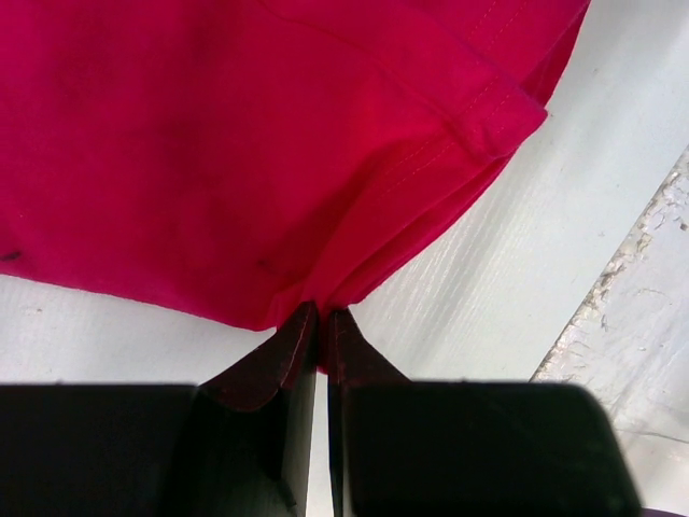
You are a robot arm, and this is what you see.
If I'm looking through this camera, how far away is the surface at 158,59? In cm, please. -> 12.3
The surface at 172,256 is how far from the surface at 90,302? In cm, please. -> 3.2
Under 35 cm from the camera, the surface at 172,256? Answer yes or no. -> yes
